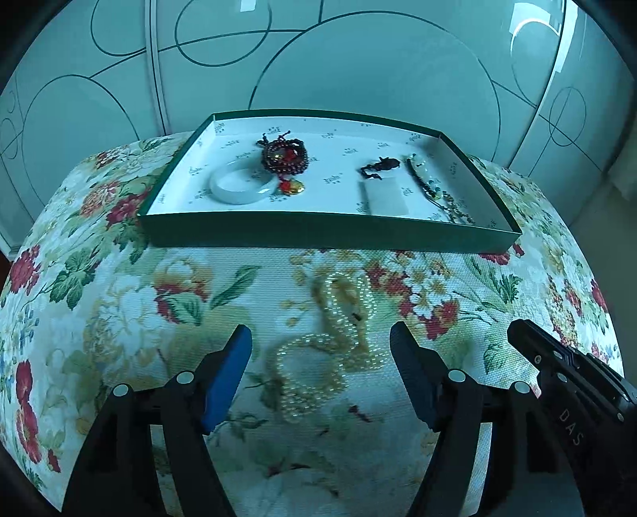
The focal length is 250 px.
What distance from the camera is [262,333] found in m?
0.141

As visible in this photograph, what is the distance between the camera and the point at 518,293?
0.179 meters

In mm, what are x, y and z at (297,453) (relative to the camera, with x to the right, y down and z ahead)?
(-13, 99, 101)

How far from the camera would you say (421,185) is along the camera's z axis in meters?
0.253

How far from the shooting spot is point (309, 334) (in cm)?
14.4

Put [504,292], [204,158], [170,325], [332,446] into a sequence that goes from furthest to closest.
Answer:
[204,158], [504,292], [170,325], [332,446]

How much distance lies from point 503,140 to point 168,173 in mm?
592

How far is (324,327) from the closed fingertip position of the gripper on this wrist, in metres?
0.018

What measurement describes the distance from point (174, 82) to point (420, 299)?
45.8 centimetres

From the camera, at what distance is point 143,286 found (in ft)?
0.480

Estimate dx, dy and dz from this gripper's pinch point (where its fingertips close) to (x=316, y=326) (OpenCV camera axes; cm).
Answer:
(-0.3, 0.2, 1.7)

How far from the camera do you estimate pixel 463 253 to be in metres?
0.199

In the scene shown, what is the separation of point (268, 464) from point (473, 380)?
0.353 feet

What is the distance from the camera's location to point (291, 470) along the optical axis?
0.095 meters

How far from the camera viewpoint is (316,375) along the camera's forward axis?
0.420 ft

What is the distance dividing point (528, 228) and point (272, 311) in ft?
1.135

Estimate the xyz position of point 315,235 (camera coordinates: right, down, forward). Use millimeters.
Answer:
(-4, -22, 169)

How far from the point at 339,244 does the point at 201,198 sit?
13.7 centimetres

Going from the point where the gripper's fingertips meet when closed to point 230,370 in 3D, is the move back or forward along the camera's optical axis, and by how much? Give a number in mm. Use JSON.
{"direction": "back", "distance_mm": 46}

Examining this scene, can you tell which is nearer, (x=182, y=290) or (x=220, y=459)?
(x=220, y=459)

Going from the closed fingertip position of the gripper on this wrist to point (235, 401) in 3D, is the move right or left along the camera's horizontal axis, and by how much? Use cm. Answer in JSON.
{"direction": "left", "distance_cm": 4.7}

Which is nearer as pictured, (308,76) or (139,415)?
(139,415)

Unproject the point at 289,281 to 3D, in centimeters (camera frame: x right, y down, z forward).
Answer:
(-2.2, 1.0, 16.5)

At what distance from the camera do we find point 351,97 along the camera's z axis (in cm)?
32.2

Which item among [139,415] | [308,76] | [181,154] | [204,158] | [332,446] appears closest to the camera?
[139,415]

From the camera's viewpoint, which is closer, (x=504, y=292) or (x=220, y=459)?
(x=220, y=459)

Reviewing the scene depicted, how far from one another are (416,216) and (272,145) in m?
0.162
